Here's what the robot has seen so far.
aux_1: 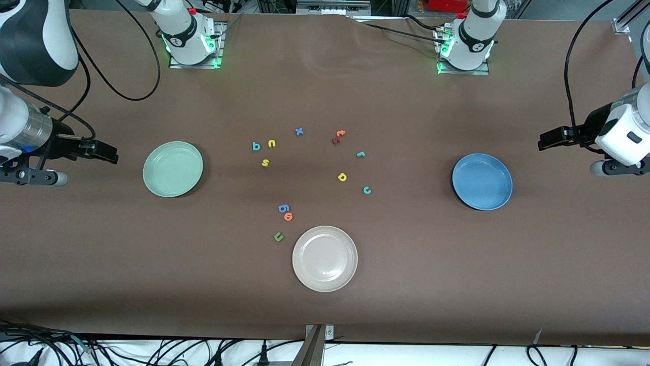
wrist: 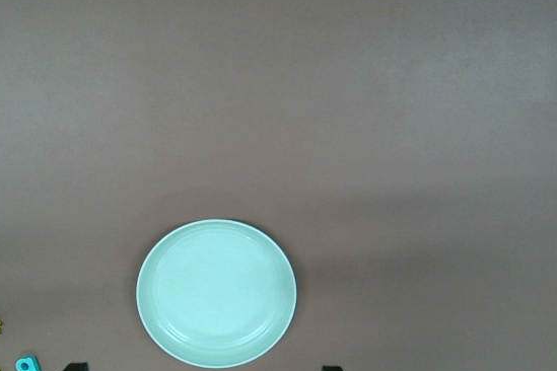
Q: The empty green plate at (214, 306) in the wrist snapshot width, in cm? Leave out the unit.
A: 20.1
